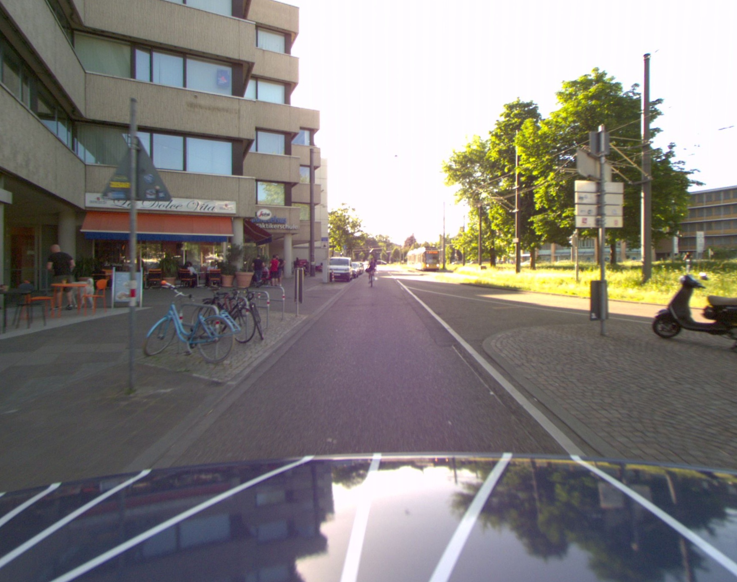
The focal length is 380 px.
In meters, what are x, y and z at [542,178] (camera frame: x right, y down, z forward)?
(14.65, -9.39, 31.01)

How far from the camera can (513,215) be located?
32799mm

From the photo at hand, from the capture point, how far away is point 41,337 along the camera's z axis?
784 centimetres

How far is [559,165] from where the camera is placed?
23315 millimetres

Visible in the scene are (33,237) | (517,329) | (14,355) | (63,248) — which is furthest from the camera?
(33,237)

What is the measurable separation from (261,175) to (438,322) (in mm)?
22275

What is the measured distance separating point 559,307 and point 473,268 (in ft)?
105

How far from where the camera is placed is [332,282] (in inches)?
1046

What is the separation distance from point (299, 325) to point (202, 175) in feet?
38.7

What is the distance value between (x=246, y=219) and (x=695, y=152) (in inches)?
756

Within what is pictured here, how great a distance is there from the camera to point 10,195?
11.9 meters

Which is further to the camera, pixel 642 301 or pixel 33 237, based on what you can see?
pixel 33 237

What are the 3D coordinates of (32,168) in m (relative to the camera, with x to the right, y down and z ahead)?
(-9.53, -3.53, 11.01)

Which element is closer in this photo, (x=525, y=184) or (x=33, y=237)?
(x=33, y=237)

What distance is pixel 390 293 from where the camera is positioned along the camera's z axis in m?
20.4

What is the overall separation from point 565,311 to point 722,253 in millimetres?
80359

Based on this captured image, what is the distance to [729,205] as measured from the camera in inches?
2942

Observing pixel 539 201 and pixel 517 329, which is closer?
pixel 517 329

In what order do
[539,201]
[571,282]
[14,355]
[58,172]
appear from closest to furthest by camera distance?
[14,355] < [58,172] < [571,282] < [539,201]

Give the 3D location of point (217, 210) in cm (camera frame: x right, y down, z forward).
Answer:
(-711, -388, 1833)

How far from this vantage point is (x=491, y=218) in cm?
3364

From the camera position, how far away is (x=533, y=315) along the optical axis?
1140 centimetres

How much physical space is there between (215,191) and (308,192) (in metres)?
21.7
